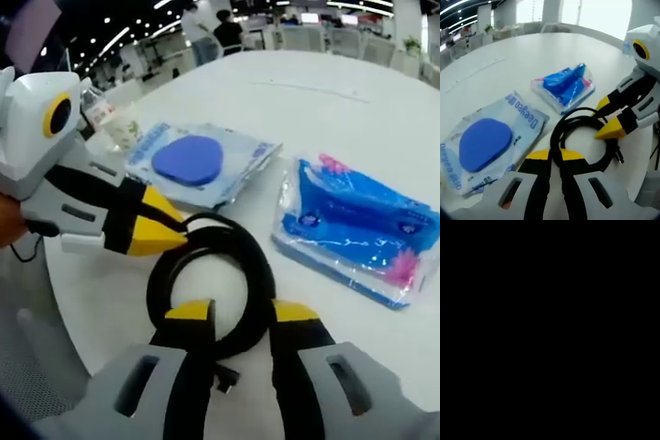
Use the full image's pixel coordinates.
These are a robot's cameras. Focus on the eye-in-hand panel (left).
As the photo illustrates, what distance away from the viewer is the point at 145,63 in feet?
11.91

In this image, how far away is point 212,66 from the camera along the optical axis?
642mm

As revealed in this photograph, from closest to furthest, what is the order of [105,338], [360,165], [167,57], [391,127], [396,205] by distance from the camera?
[396,205], [105,338], [360,165], [391,127], [167,57]

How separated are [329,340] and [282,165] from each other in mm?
175

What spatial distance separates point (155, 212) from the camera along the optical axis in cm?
14.8

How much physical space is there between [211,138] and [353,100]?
0.28 metres

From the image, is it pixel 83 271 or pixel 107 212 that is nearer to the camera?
pixel 107 212

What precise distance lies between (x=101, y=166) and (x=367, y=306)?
230 mm

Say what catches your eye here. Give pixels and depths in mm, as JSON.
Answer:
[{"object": "small paper cup", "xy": [127, 128], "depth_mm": 276}]

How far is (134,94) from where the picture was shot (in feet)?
5.34

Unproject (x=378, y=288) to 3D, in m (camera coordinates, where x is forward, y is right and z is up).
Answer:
(0.098, 0.111, -0.050)

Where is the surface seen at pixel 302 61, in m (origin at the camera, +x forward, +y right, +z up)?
(0.464, 0.272, 0.556)

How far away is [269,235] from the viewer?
0.15m

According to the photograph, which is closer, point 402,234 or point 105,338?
point 402,234

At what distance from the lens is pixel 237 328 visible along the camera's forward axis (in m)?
0.12

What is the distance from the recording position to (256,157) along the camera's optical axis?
190mm

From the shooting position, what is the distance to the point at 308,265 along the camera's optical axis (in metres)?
0.13

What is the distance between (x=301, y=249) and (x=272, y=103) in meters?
0.28
